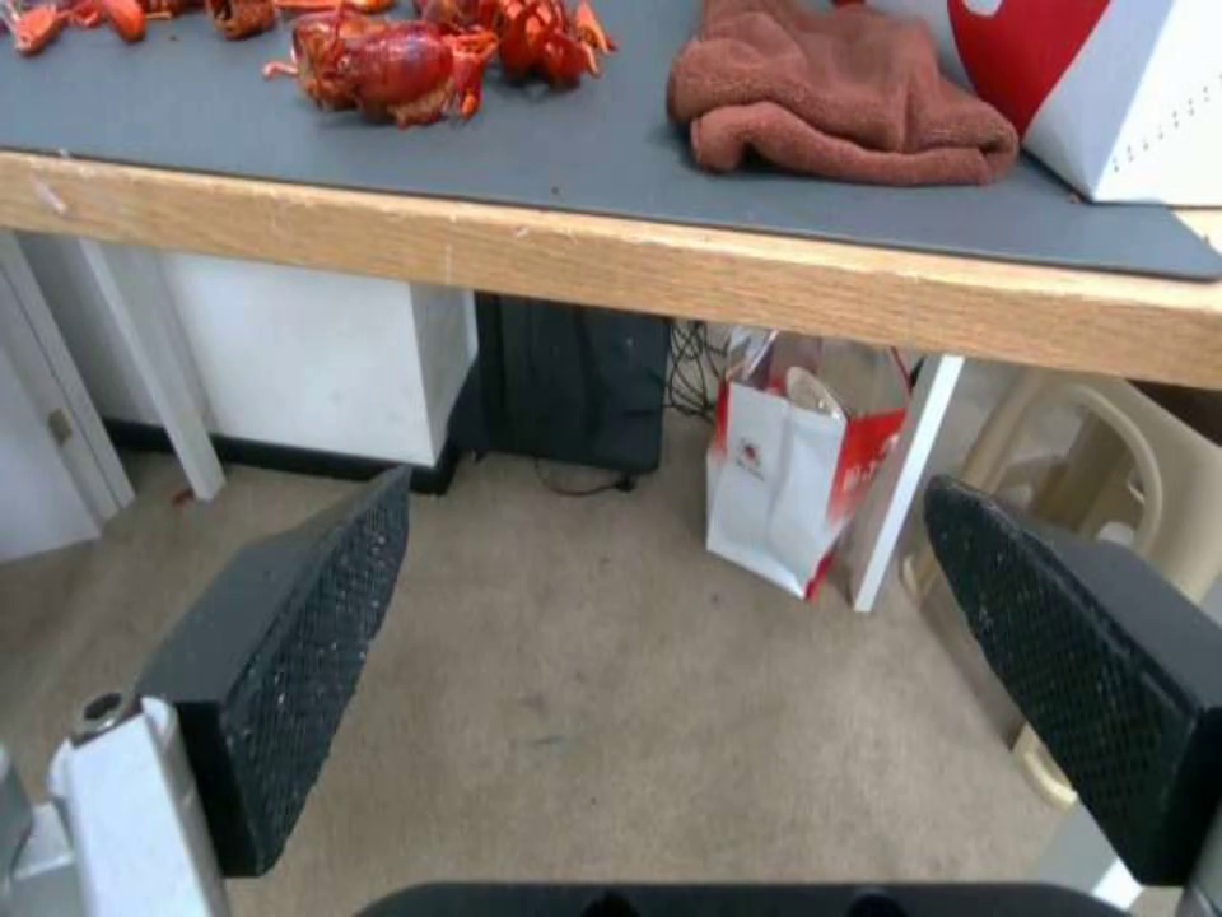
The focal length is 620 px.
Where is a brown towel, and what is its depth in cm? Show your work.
Position in the image: (838, 93)
Endpoints: (670, 78), (988, 104)
Apparent span = √((988 - 670)² + (104 - 78)²) = 319 px
Real span ≈ 13.3 cm
Distance = focal length × real span / apparent span = 620 × 13.3 / 319 = 25.8 cm
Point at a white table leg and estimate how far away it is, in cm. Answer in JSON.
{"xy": [898, 482], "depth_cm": 102.2}
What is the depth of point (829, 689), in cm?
104.6
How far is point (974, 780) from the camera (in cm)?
96.0
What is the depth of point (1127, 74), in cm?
23.2
